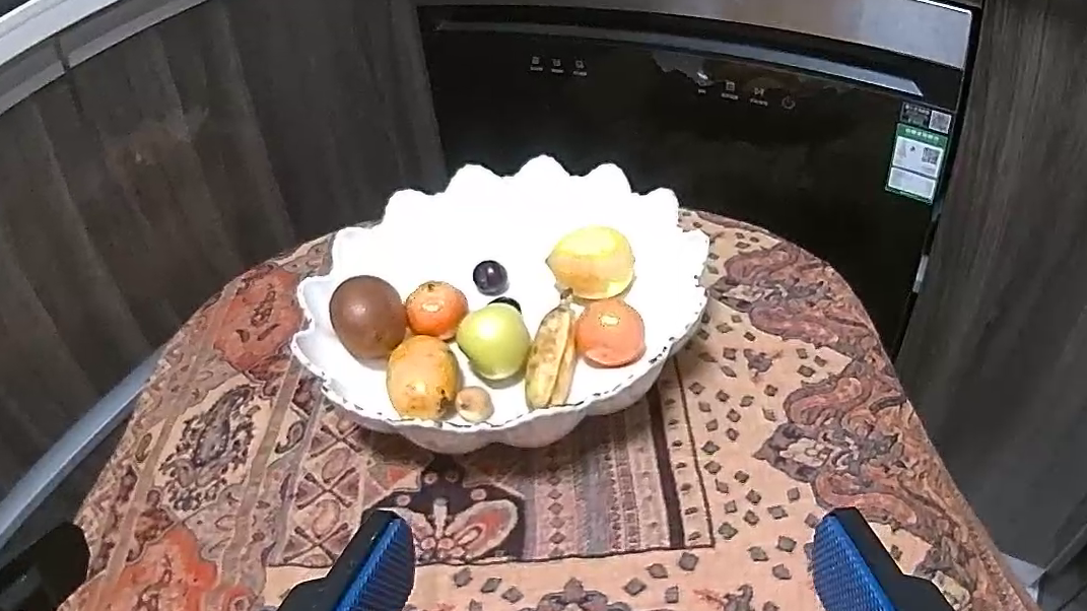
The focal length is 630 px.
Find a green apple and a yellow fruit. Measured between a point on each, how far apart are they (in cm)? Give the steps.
Green apple: pixel (493, 340), depth ≈ 38.4 cm
Yellow fruit: pixel (593, 260), depth ≈ 43.4 cm
Offset across the image ≈ 8.2 cm
Depth offset = 43.4 - 38.4 = 5.0 cm
Straight-line distance = √(offset across the image² + depth offset²) = √(8.2² + 5.0²) = 9.6 cm
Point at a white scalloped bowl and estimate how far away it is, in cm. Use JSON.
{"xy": [673, 246], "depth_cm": 43.8}
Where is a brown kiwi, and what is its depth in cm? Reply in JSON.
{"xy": [365, 312], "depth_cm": 39.5}
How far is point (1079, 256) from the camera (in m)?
0.427
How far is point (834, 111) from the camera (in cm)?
48.2
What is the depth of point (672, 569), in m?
0.313
